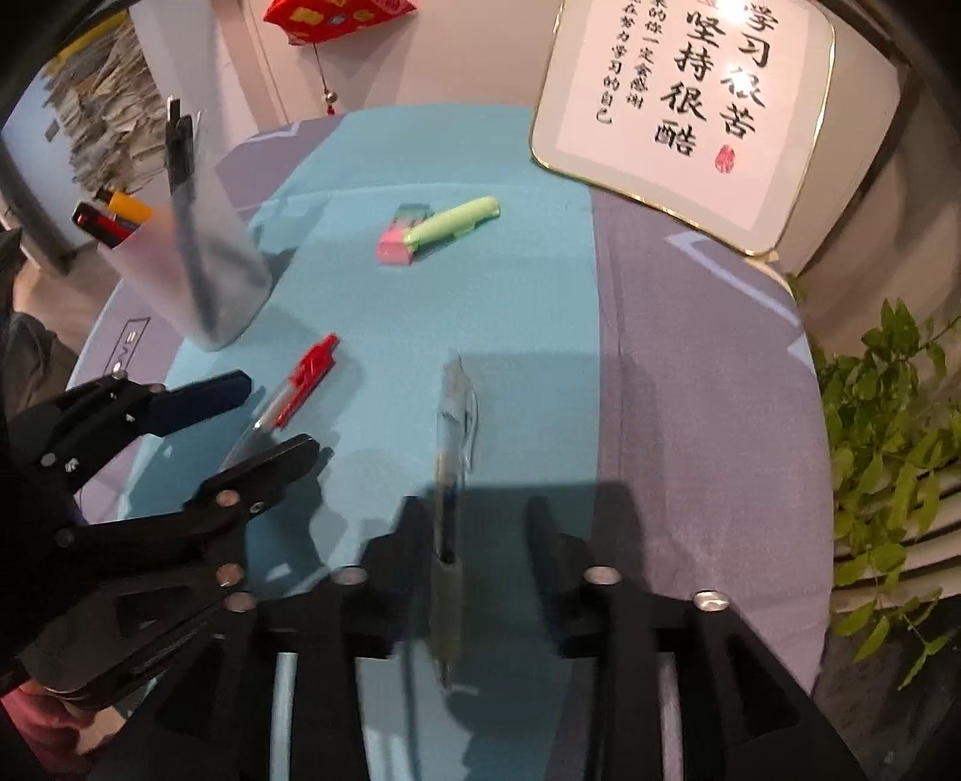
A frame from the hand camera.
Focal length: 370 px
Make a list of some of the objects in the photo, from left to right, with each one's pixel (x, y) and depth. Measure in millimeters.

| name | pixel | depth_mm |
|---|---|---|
| red pen | [316, 364] | 161 |
| pink eraser | [391, 249] | 186 |
| clear gray pen | [457, 416] | 154 |
| light green highlighter | [458, 221] | 191 |

